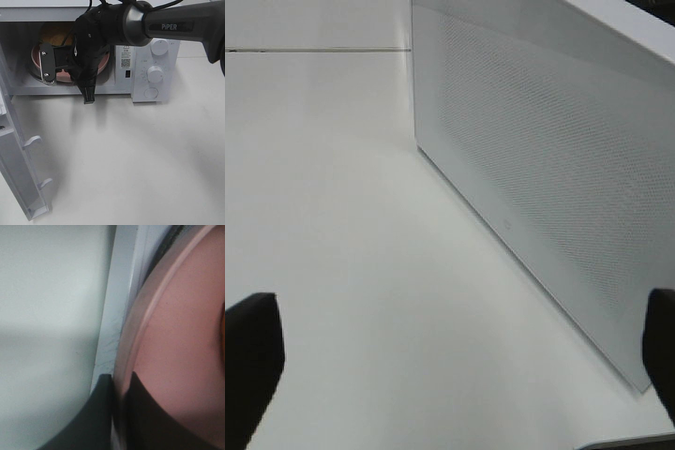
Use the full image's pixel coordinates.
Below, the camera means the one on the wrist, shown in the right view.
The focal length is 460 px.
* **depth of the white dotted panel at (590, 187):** 30.8 cm
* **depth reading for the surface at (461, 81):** 39.3 cm
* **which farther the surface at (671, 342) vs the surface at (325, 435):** the surface at (325, 435)
